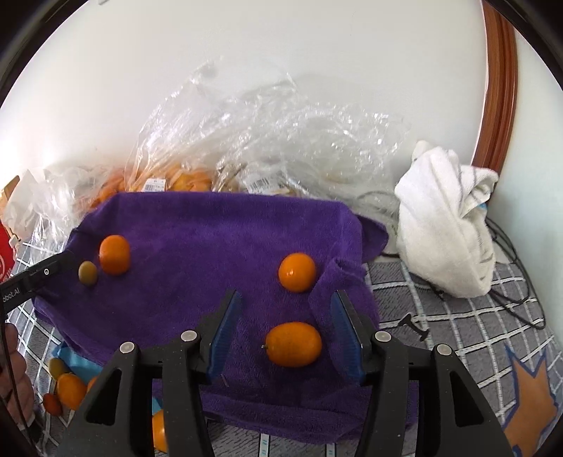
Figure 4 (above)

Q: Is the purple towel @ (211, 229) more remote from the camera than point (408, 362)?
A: yes
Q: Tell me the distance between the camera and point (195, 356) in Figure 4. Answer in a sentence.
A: The distance between the lens and point (195, 356) in Figure 4 is 67 mm.
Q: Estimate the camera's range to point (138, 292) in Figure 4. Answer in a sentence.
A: The camera sees point (138, 292) in Figure 4 at a depth of 170 mm.
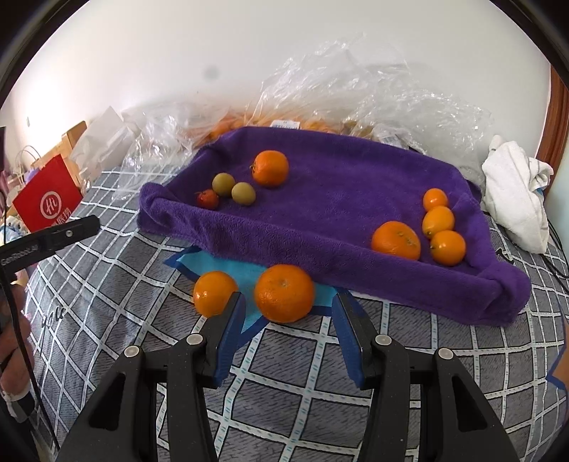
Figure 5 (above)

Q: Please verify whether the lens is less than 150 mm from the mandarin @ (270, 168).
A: no
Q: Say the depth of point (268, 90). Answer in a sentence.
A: The distance between the lens and point (268, 90) is 332 mm.
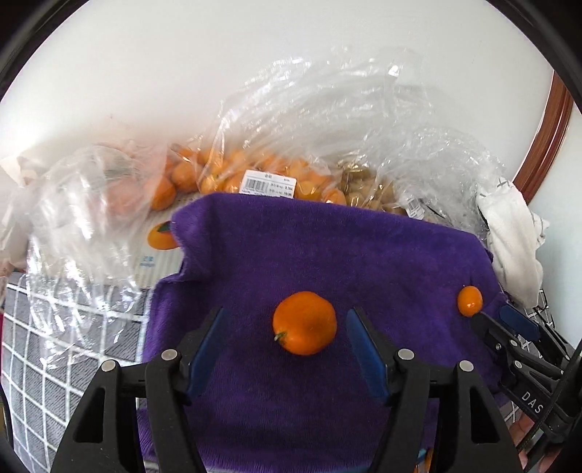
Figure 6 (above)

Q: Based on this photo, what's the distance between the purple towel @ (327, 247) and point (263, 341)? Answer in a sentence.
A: The vector from the purple towel @ (327, 247) to point (263, 341) has a length of 105 mm.
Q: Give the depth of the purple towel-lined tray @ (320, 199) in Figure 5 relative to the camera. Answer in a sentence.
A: The estimated depth of the purple towel-lined tray @ (320, 199) in Figure 5 from the camera is 225 mm.
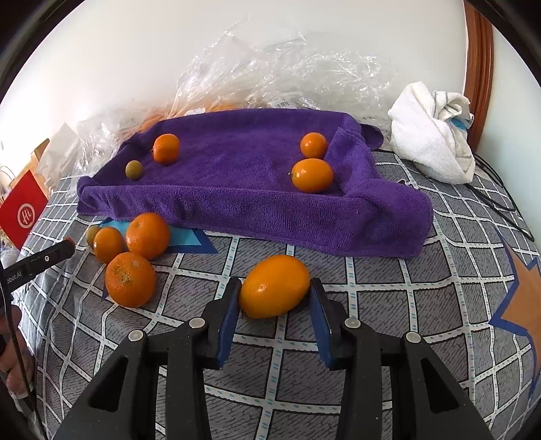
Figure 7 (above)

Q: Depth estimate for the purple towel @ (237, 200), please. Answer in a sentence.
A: The scene depth at the purple towel @ (237, 200) is 141 mm.
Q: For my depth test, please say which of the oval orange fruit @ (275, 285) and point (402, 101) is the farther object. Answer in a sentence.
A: Comparing how far the oval orange fruit @ (275, 285) and point (402, 101) are from the camera, the farther is point (402, 101).
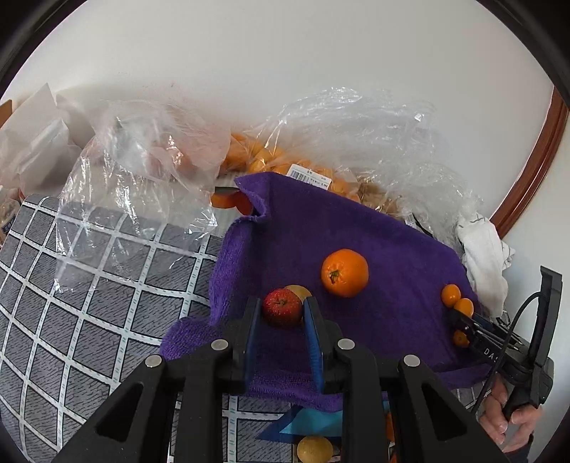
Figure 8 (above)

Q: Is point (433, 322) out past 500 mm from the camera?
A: no
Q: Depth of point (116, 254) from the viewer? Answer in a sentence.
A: In camera coordinates, point (116, 254) has a depth of 146 mm.
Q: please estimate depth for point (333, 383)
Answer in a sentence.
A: The camera sees point (333, 383) at a depth of 62 mm.
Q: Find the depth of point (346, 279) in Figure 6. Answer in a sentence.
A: Measured from the camera, point (346, 279) in Figure 6 is 193 mm away.
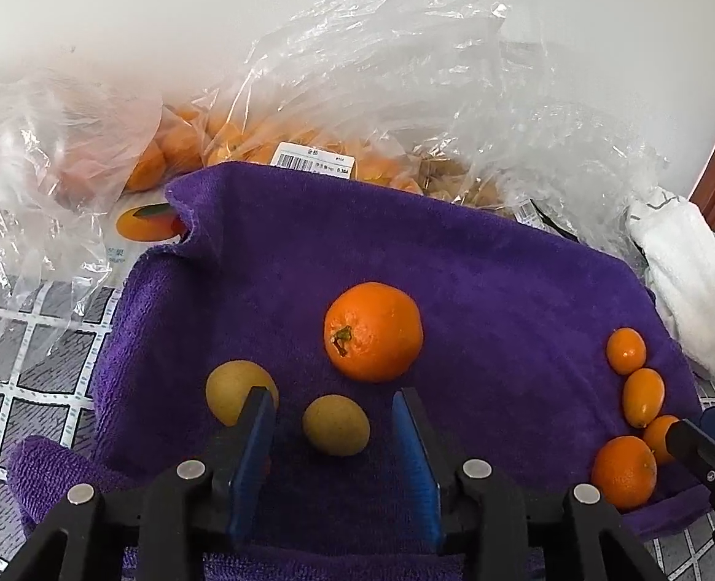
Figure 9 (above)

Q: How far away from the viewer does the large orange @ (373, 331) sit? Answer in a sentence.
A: In this image, the depth of the large orange @ (373, 331) is roughly 145 mm.
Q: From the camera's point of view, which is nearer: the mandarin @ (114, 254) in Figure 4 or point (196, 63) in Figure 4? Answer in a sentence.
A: Of the mandarin @ (114, 254) in Figure 4 and point (196, 63) in Figure 4, the shallower in depth is the mandarin @ (114, 254) in Figure 4.
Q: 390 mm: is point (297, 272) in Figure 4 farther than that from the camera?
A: no
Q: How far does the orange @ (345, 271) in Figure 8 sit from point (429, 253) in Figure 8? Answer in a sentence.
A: Measured in 3D, the distance from point (429, 253) in Figure 8 to the orange @ (345, 271) in Figure 8 is 205 mm.
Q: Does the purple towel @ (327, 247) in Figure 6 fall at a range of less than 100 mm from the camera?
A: no
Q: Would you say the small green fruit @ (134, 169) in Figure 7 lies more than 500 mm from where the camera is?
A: no
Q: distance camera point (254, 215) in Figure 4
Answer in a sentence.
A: Along the camera's viewing axis, point (254, 215) in Figure 4 is 240 mm out.
